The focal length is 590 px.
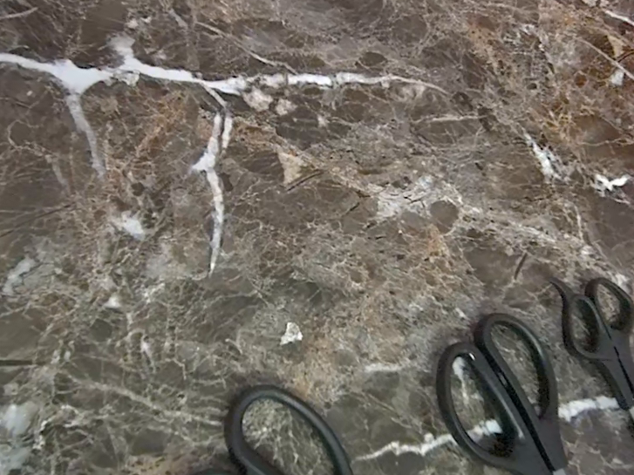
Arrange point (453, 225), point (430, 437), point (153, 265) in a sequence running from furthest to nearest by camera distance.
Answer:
point (453, 225), point (430, 437), point (153, 265)

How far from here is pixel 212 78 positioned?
276 millimetres

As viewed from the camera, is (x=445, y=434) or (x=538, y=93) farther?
(x=538, y=93)

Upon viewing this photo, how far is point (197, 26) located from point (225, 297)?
12.5cm

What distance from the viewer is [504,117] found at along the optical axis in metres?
0.34

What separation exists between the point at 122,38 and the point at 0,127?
66 mm

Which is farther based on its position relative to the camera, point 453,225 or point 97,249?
point 453,225

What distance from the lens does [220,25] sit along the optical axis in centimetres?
28.4

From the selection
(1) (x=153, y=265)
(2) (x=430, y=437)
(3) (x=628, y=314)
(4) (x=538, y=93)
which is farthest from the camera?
(4) (x=538, y=93)

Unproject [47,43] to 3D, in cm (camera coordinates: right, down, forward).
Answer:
(-12.0, -8.1, 25.2)

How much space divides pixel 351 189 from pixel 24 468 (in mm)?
175

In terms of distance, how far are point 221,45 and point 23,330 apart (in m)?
0.15

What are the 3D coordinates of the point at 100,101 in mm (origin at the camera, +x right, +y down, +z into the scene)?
(-96, -57, 254)

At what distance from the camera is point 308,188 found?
280mm

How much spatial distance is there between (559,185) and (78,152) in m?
0.26

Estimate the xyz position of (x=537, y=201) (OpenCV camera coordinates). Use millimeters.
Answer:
(121, -19, 327)

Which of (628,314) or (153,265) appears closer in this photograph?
(153,265)

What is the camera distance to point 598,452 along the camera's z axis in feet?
0.99

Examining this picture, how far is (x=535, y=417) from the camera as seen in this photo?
0.919ft

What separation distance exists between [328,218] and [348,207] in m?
0.01

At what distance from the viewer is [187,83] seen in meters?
0.27

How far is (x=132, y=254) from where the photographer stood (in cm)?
24.3

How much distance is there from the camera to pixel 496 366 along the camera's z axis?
28.1 cm
